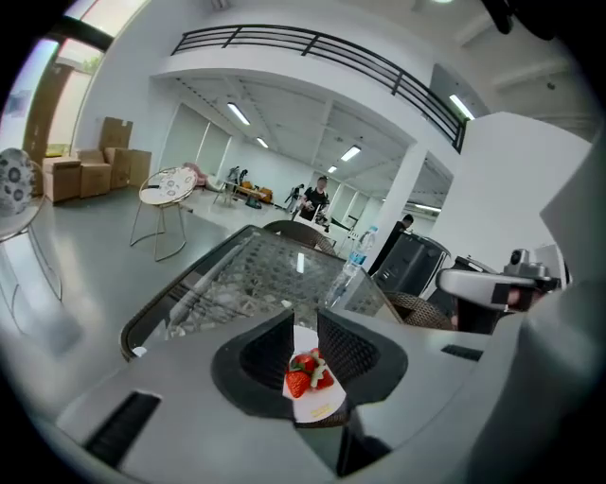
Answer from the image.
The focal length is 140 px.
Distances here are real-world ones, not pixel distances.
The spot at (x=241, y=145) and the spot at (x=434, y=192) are 22.2 feet apart.
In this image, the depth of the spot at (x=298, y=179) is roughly 17.4 feet.
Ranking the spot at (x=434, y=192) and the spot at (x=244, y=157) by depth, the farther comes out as the spot at (x=244, y=157).
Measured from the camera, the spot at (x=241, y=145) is 16.0 feet away.
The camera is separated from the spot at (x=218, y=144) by 14.5 feet.
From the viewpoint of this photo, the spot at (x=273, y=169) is 17.0 feet away.
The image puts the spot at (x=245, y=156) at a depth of 16.5 feet.
